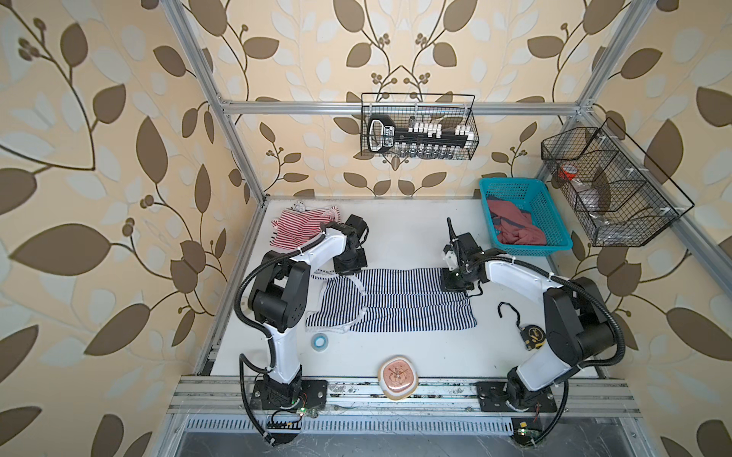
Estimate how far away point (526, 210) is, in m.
1.18
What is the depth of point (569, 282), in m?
0.51
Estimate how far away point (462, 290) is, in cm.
80.6
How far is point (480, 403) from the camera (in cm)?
74.5
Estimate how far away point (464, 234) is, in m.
0.77
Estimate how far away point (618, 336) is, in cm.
42.4
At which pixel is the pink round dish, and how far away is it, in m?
(398, 377), 0.760 m
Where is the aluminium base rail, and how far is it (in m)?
(609, 397), 0.768 m
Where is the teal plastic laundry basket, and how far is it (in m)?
(523, 212), 1.164 m
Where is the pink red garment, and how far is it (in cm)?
(509, 233), 105.8 cm
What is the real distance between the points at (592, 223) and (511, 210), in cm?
51.0
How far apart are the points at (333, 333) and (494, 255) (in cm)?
53.0
